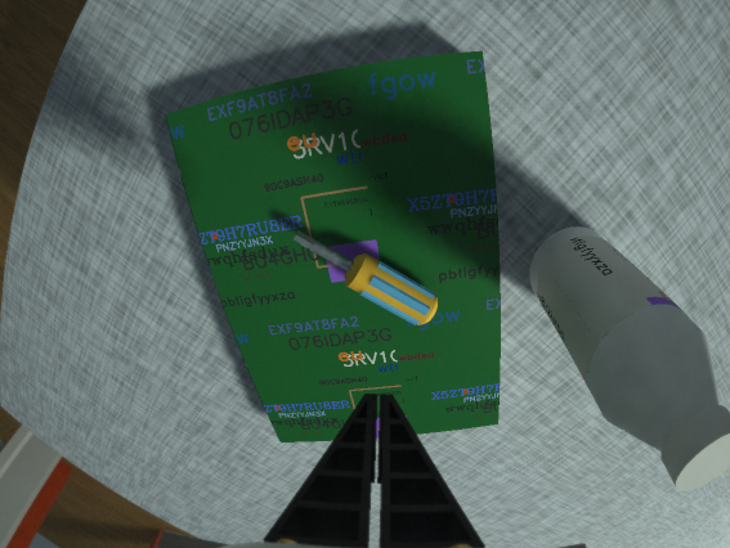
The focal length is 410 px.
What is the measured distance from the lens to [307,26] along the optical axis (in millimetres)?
175

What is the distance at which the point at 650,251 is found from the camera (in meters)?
0.21

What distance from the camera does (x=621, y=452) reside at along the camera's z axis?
0.30m

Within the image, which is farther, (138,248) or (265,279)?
(138,248)

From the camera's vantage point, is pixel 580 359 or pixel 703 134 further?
pixel 703 134

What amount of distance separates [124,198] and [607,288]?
10.51 inches

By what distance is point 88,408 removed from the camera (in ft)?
1.03

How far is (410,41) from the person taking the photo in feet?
0.58

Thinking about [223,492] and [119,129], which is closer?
[119,129]

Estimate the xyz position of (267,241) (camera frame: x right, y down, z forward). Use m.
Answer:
(-0.050, -0.017, 0.205)

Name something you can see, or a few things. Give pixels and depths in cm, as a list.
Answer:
- bottle [636, 354]: 12.1 cm
- book [354, 193]: 19.1 cm
- screwdriver [379, 283]: 19.0 cm

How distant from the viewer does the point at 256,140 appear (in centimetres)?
18.2

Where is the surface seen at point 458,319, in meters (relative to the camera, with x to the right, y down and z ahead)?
(0.051, 0.025, 0.218)

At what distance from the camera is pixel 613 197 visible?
0.660 feet

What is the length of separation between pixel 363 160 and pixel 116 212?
0.16 metres

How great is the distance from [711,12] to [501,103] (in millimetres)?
157

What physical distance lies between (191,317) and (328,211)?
0.424 feet

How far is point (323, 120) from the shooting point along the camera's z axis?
176 millimetres
